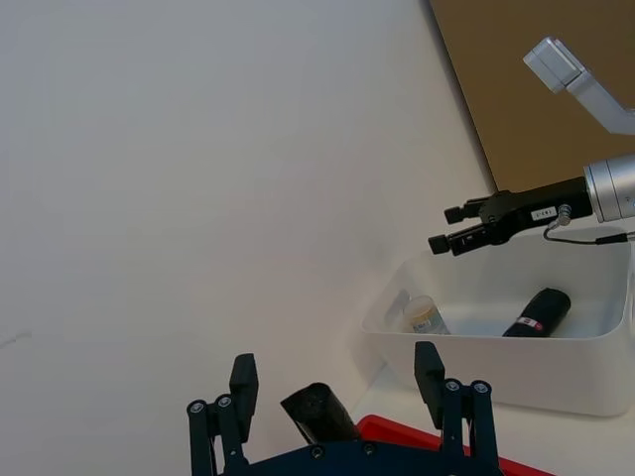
Of pixel (346, 258) and pixel (121, 148), the one sitting further away is pixel (346, 258).
In camera coordinates, the black cylinder seen at (536, 312) has a depth of 0.52 m.
Going straight from pixel (320, 41) to pixel (346, 258) covers 0.33 m.
Measured in 3D, the distance from the black cylinder seen at (536, 312) to pixel (333, 325) is 0.27 m.
The real-world distance between pixel (61, 132) and pixel (121, 148) is approximately 0.05 m.
